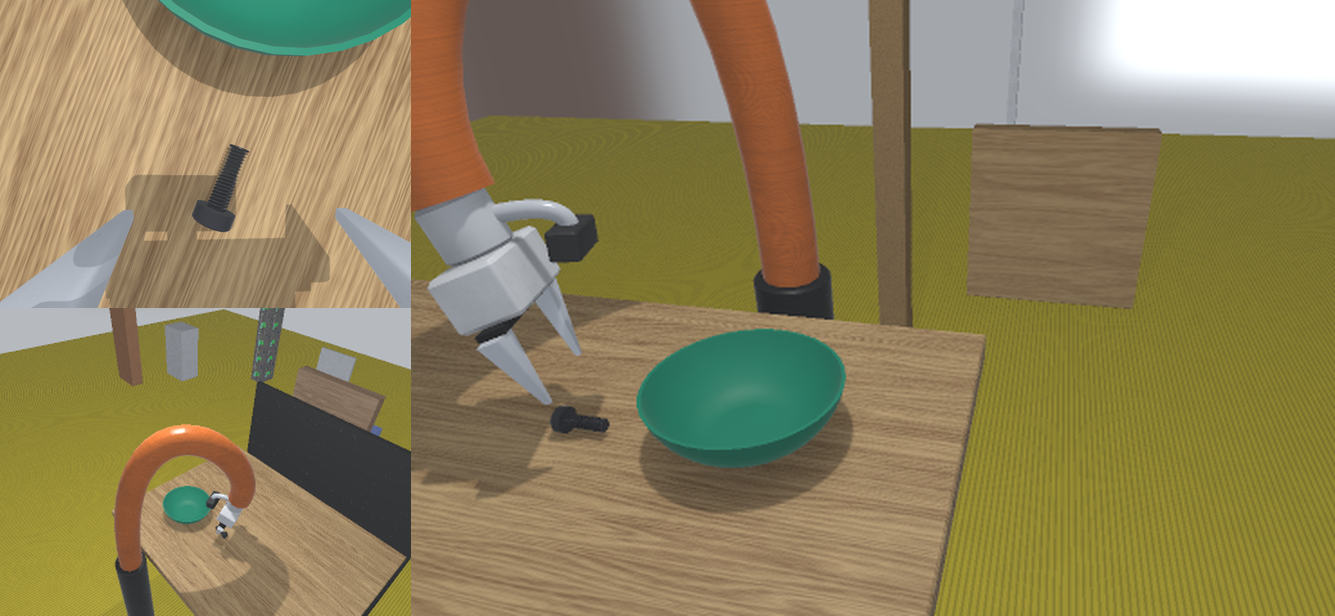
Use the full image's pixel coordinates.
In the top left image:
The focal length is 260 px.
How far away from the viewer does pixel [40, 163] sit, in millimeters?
That's 145 millimeters.
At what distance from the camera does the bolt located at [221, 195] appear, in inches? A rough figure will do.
5 inches, roughly.
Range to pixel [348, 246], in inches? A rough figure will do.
6 inches.
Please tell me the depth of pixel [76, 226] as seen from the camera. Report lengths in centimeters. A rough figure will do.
Looks like 15 centimeters.
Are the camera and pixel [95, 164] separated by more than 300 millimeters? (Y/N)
N.
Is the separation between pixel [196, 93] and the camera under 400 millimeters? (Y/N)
Y.
